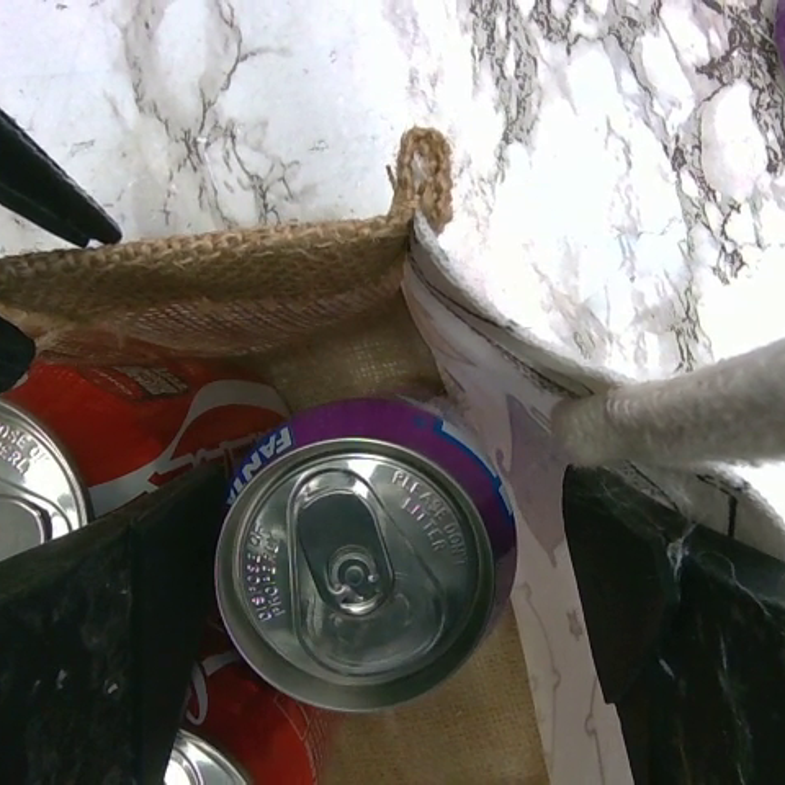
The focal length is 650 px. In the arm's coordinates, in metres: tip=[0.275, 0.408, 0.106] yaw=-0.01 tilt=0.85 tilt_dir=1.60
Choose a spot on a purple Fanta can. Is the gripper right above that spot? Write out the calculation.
Purple Fanta can: pixel (362, 566)
Where the gripper would land: (393, 474)
Error right in the picture: about -0.005 m
Error up in the picture: about -0.014 m
Picture right, in the arm's axes = (cos(yaw), sin(yaw)) = (cos(-0.01), sin(-0.01)) = (1.000, -0.010)
Picture up, in the arm's axes = (-sin(yaw), cos(yaw)) = (0.010, 1.000)
Move = error right * picture right + error up * picture up = -0.005 * (1.000, -0.010) + (-0.014) * (0.010, 1.000) = (-0.005, -0.014) m
Target = tip + move = (0.275, 0.408) + (-0.005, -0.014) = (0.270, 0.394) m
Length of the move = sqrt((-0.005)^2 + (-0.014)^2) = 0.015 m
Lined up (within 0.02 m)? 0.015 < 0.02, so yes
